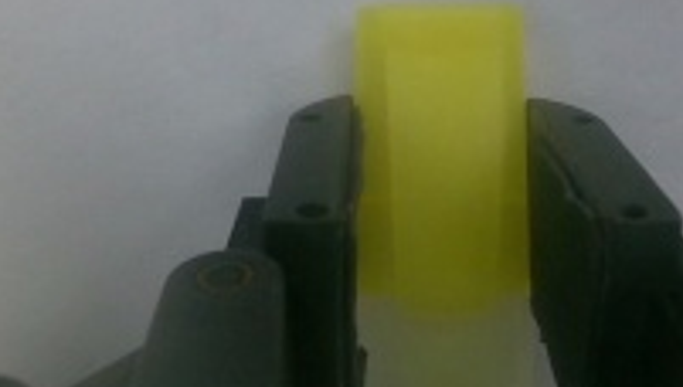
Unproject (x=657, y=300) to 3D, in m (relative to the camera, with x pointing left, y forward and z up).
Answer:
(-0.030, 0.070, -0.010)

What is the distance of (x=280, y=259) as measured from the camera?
0.233ft

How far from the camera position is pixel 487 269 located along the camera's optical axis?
8.5 cm

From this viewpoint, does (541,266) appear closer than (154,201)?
Yes

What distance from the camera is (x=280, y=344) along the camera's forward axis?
60mm

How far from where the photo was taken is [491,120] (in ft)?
0.279

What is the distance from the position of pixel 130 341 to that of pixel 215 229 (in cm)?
2.0

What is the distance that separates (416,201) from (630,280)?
0.082 ft

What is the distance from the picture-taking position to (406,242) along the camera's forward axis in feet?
0.277

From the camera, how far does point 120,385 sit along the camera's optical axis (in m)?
0.068

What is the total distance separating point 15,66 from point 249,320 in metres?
0.069

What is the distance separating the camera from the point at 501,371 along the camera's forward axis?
0.285 feet

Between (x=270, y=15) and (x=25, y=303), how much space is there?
55 mm

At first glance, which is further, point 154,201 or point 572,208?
point 154,201

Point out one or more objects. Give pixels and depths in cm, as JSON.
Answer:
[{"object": "flat stick", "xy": [443, 164], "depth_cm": 8.5}]

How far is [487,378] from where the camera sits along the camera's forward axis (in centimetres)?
8.6

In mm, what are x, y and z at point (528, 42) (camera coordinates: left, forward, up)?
(-29, 113, 24)
